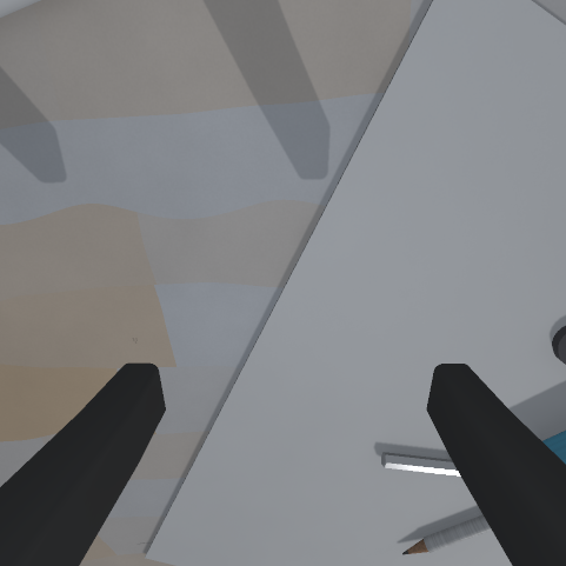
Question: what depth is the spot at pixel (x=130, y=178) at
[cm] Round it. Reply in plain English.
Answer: Relative to the camera, the spot at pixel (x=130, y=178) sits at a depth of 12 centimeters.

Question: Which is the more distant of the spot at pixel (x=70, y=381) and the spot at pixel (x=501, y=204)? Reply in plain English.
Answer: When the spot at pixel (x=70, y=381) and the spot at pixel (x=501, y=204) are compared by camera distance, the farther is the spot at pixel (x=70, y=381).

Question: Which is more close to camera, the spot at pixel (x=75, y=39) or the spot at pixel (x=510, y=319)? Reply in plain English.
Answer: In this photo, of the spot at pixel (x=75, y=39) and the spot at pixel (x=510, y=319), the one closer to the camera is the spot at pixel (x=75, y=39).

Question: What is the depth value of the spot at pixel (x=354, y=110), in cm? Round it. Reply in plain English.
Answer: The spot at pixel (x=354, y=110) lies at roughly 11 centimeters from the camera.

